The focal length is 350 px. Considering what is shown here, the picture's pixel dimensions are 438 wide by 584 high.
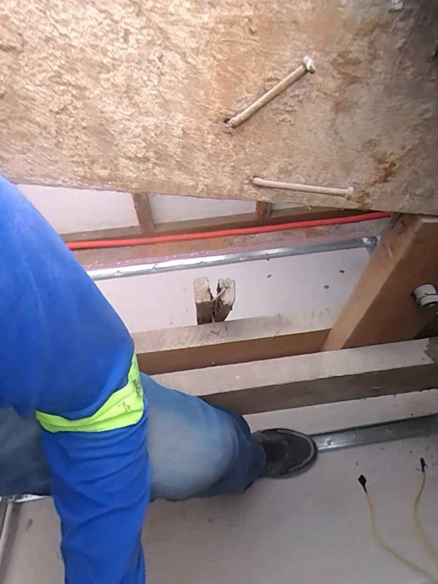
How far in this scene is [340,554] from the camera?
2.576 ft

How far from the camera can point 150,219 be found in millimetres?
1286

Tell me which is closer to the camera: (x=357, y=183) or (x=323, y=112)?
(x=323, y=112)

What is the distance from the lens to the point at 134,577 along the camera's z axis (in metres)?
0.313

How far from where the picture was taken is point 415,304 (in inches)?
18.29

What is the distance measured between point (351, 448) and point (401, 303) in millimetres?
611

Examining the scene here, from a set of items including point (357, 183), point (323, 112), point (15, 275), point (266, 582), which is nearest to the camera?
point (15, 275)

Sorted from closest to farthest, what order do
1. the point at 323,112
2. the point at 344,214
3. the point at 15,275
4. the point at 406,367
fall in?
the point at 15,275
the point at 323,112
the point at 406,367
the point at 344,214

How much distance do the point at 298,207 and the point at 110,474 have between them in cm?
118.9

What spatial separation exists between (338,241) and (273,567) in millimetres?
1068

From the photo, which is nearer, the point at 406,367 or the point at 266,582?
the point at 406,367

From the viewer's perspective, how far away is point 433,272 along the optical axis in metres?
0.413

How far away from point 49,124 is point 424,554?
1037 mm

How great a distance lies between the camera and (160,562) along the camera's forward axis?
2.549ft

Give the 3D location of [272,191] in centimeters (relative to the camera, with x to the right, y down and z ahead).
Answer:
(4.3, -8.1, 28.3)

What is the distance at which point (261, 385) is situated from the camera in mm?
525

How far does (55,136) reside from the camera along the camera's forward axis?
23.0 centimetres

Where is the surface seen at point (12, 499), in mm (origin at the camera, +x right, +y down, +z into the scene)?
(-501, 504, 857)

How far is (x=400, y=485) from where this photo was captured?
0.868m

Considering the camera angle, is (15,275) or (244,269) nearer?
(15,275)

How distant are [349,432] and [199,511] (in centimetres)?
43.4

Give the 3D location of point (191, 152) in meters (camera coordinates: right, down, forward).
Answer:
(-0.019, -0.099, 0.251)

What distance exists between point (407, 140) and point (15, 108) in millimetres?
271
